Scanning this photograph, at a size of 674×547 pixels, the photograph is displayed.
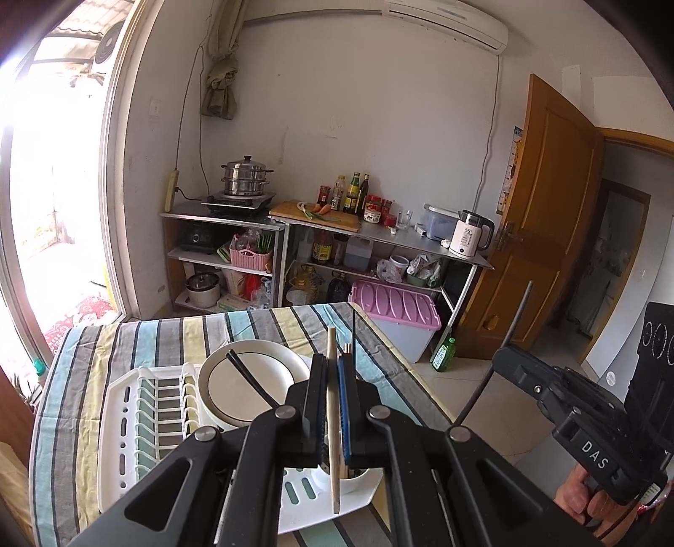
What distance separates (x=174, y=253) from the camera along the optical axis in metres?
1.316

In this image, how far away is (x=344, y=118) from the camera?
51.64 inches

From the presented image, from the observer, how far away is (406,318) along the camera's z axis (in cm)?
137.5

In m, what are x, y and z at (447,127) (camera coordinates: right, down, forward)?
(0.713, -1.045, 1.258)

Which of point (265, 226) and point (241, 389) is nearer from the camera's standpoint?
point (241, 389)

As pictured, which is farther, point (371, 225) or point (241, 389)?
point (371, 225)

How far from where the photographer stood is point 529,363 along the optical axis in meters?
0.125

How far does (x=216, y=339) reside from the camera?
18.19 inches

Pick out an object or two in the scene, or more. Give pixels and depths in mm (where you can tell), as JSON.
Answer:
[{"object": "white dish rack", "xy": [127, 425]}, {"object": "black chopstick", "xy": [249, 379], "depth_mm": 222}, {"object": "wooden door", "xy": [548, 211], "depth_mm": 1084}, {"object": "pink-lidded storage box", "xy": [396, 312], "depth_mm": 1411}, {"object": "striped cloth", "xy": [76, 379]}, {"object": "white cup", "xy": [355, 482], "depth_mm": 240}]

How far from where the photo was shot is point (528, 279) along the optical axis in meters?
1.327

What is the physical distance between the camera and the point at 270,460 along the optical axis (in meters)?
0.057

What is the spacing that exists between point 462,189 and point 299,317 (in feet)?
4.801

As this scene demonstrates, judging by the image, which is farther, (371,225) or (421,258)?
(421,258)

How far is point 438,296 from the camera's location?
1.642 meters

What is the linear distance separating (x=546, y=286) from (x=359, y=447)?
1.945 meters

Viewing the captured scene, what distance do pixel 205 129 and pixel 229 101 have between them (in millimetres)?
251

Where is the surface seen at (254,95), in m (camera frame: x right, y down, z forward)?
(-0.506, -1.270, 1.229)

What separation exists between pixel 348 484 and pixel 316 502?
5.3 cm
